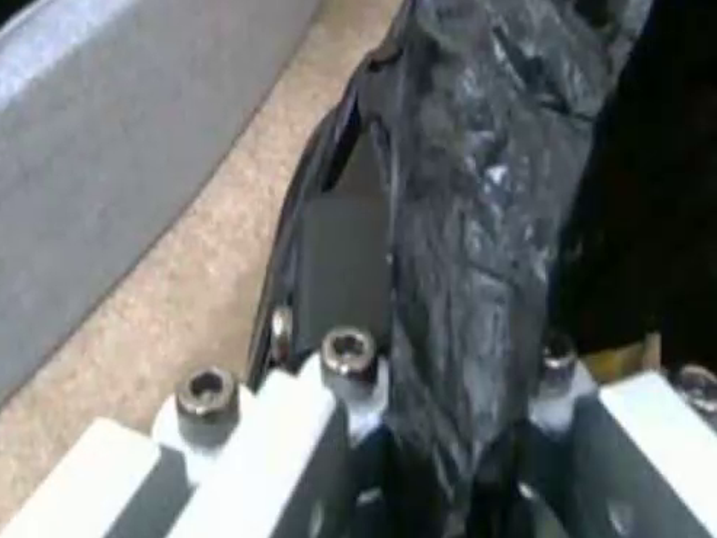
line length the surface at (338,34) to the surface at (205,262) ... 263 millimetres
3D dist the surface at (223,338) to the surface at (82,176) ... 140 millimetres
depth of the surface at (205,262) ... 592 millimetres
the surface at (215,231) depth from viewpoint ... 608 millimetres
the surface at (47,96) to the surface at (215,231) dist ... 187 millimetres
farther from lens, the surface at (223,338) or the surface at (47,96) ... the surface at (223,338)
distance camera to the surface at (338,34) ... 746 millimetres
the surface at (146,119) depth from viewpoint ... 536 millimetres
